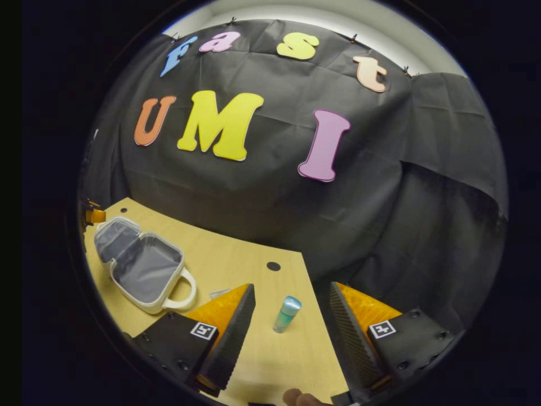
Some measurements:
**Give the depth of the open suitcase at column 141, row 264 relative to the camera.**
18.1 inches

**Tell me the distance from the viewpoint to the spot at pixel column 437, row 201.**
22.9 inches

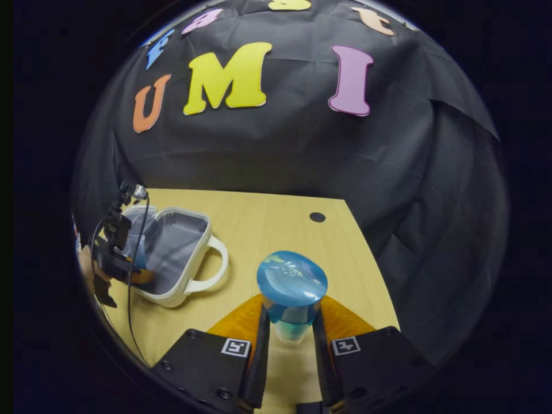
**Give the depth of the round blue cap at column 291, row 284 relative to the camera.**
3.1 inches

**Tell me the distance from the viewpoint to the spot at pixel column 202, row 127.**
25.4 inches

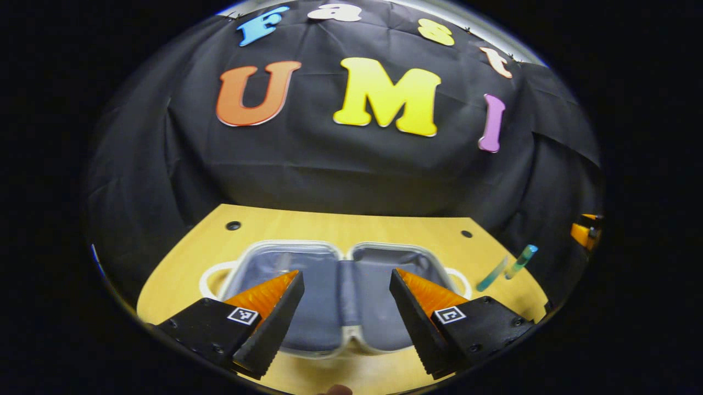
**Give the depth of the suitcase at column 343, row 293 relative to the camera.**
9.2 inches

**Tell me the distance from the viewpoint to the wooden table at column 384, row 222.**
22.3 inches

